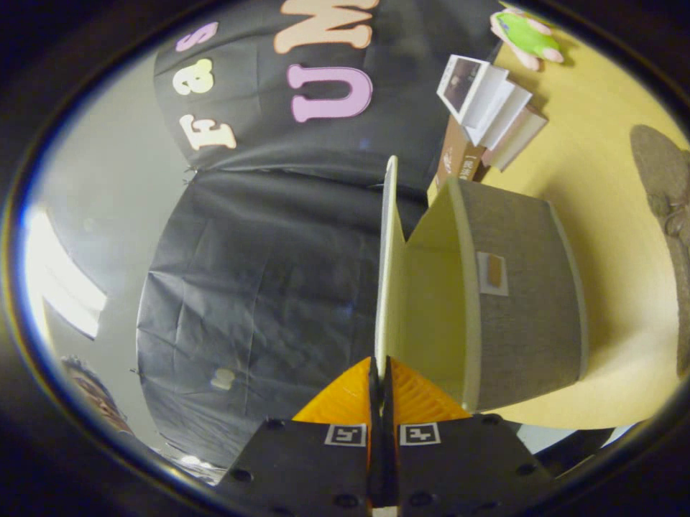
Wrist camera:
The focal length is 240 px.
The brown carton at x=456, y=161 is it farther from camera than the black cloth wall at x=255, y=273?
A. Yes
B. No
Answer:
B
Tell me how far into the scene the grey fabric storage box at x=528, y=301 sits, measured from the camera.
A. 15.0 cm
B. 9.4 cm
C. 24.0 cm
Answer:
A
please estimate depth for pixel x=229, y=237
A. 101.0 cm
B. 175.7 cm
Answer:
A
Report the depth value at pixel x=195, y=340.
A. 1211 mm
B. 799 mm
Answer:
B
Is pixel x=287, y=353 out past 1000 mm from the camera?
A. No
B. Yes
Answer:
A
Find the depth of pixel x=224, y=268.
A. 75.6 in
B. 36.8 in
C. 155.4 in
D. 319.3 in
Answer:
B
